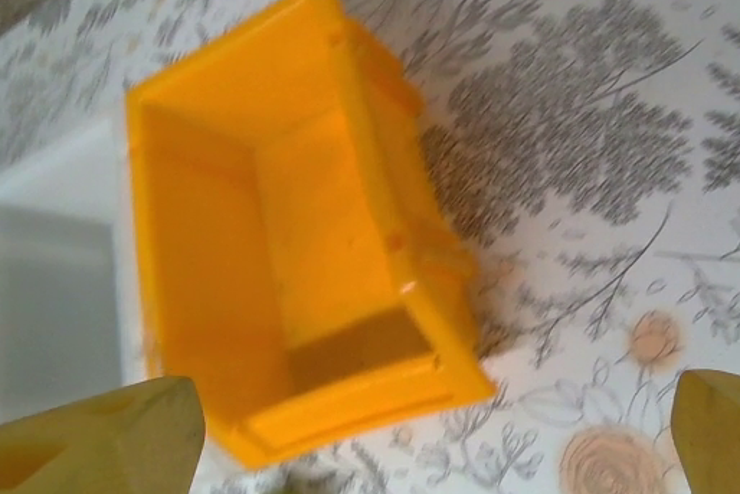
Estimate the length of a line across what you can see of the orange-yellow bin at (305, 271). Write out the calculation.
Real size: about 17.9 cm
Opposite edges: (226, 35), (348, 434)
Size in pixels = sqrt((348 - 226)^2 + (434 - 35)^2) = 417 px
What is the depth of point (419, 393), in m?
0.218
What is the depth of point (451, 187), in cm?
27.3
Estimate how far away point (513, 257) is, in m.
0.252
